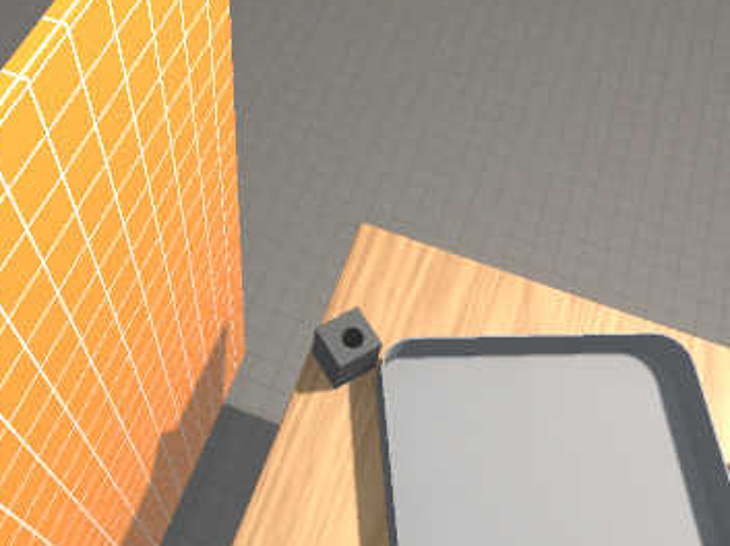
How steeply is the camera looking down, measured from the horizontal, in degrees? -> 62
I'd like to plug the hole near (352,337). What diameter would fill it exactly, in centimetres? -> 3
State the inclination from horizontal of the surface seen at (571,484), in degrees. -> 0
